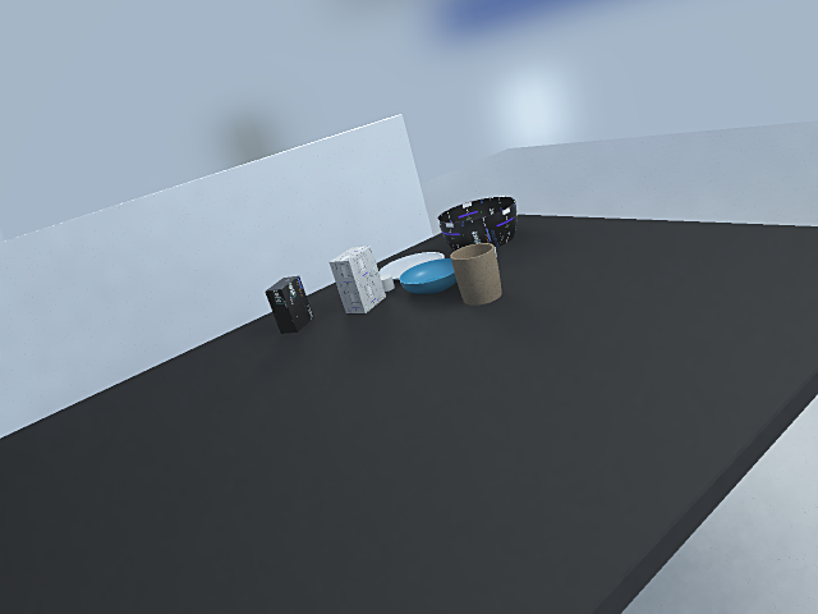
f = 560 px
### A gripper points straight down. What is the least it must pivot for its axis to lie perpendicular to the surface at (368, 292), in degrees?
90

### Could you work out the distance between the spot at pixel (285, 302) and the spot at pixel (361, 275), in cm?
13.7

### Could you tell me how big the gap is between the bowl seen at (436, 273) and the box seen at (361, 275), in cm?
3.4

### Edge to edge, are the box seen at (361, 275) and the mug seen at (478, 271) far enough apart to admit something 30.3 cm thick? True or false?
false

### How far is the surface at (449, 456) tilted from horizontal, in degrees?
0

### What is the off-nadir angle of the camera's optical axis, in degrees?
69

